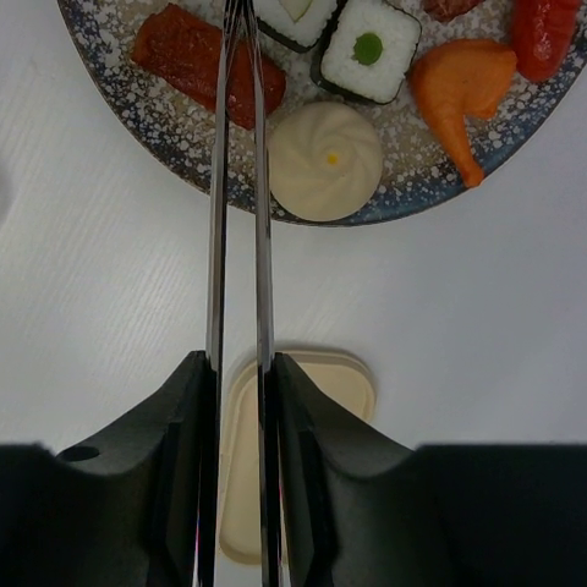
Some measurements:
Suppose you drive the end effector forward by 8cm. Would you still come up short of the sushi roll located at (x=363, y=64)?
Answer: yes
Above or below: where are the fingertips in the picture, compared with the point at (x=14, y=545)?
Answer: above
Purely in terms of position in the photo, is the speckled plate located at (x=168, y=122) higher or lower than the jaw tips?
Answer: higher
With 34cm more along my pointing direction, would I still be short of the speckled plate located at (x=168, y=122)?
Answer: no
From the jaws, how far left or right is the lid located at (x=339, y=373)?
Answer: 6cm right
